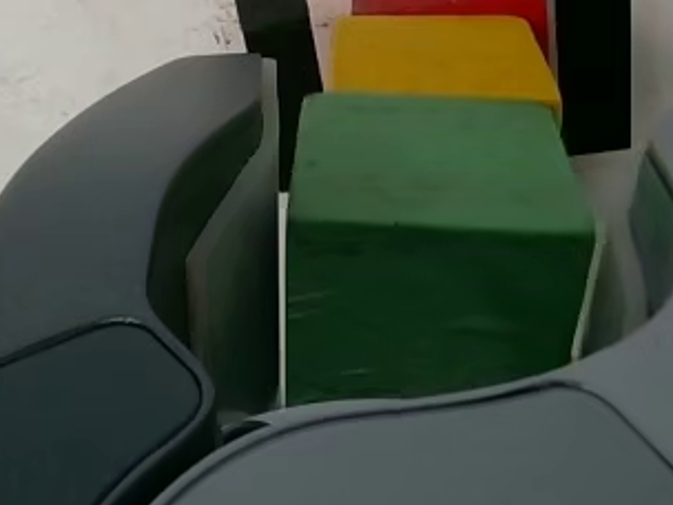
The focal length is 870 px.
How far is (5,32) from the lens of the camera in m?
0.227

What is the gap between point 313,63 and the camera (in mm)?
232

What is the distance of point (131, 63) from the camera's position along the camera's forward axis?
0.762ft

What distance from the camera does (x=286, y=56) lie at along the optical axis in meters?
0.231

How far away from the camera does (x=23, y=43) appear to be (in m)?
0.229

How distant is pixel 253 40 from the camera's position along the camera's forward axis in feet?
0.750
